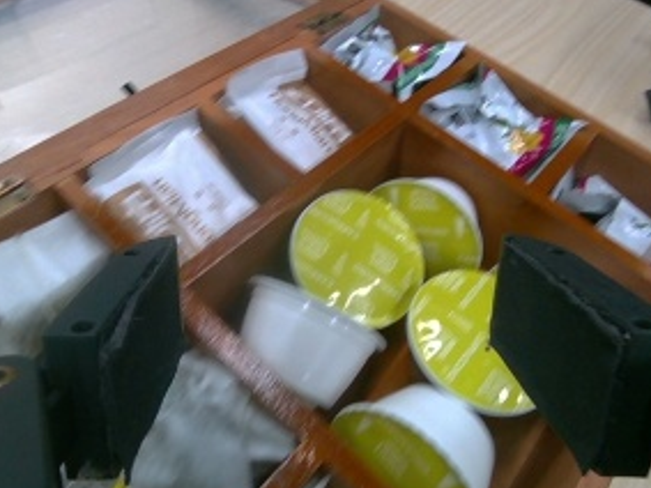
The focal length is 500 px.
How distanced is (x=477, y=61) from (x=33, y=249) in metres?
0.214

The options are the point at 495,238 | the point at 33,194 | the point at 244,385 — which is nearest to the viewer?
the point at 244,385

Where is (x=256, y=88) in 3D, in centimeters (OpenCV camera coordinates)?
(-3.0, -6.7, 21.4)

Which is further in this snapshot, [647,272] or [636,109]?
[636,109]

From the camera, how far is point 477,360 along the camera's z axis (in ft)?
0.558

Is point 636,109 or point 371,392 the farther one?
point 636,109

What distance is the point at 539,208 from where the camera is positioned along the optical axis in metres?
0.201

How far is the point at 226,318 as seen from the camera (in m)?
0.182

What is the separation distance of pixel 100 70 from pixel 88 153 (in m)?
0.122

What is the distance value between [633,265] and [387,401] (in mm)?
109

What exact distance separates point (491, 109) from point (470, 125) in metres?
0.016

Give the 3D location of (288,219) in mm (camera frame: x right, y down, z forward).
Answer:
(-14, -9, 183)

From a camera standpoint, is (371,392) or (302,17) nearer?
(371,392)

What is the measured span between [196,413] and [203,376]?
1.5cm

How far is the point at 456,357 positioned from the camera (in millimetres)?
169

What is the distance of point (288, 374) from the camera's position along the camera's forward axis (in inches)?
6.05

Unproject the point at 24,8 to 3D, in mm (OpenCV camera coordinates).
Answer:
(-184, -144, 288)

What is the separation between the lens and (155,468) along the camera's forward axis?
0.420 ft

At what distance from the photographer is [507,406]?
0.537ft

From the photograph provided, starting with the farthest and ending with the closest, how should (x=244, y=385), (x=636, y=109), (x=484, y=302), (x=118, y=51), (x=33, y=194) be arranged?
(x=636, y=109) > (x=118, y=51) > (x=484, y=302) > (x=33, y=194) > (x=244, y=385)

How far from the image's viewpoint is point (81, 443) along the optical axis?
0.065 meters

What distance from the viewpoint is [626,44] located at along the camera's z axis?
1.281 feet

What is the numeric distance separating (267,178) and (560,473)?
138mm
